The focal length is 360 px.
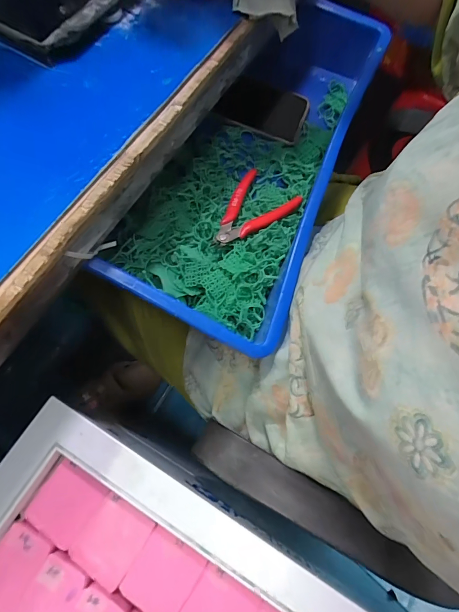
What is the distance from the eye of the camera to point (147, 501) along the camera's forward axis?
33.4 cm

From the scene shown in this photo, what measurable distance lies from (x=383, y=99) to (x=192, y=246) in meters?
0.542

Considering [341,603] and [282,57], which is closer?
[341,603]

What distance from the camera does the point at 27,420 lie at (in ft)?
3.075

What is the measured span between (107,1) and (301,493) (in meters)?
0.484

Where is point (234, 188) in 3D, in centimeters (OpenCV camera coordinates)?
(0.7, -14.3, 43.9)

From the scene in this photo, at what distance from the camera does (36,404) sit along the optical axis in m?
0.947

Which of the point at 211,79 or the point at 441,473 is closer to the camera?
the point at 441,473

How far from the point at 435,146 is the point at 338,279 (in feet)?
0.391

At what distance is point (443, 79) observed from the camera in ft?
1.088

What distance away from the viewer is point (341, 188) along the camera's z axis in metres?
0.486

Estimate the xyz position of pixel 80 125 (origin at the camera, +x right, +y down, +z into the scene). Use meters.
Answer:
(-0.140, -0.170, 0.338)

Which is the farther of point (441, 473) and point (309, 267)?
point (309, 267)

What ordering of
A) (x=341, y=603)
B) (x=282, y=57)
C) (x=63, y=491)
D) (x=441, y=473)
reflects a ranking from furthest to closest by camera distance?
(x=282, y=57), (x=63, y=491), (x=341, y=603), (x=441, y=473)

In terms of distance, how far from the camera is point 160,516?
1.087 ft

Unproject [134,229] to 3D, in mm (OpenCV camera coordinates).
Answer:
(-106, -86, 402)

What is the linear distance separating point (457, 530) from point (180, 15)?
43.7 cm

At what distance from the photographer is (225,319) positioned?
0.384 metres

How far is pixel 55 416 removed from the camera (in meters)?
0.362

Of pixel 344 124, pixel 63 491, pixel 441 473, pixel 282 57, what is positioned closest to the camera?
pixel 441 473

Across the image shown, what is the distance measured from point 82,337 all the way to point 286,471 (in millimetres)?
858

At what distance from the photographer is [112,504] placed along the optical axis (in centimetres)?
35.5

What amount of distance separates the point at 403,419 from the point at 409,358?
33 millimetres
